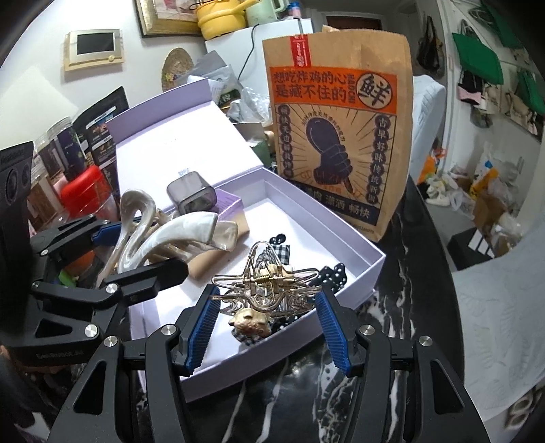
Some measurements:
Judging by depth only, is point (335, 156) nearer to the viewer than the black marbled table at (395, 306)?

No.

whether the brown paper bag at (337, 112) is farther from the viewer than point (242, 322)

Yes.

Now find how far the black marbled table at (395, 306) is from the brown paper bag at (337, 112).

About 201 millimeters.

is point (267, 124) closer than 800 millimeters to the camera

Yes.

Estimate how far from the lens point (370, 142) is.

About 171 millimeters.

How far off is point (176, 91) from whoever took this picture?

About 312 millimeters.

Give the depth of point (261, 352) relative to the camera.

About 132 millimeters.

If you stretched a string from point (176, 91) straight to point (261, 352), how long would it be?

About 437 millimeters.

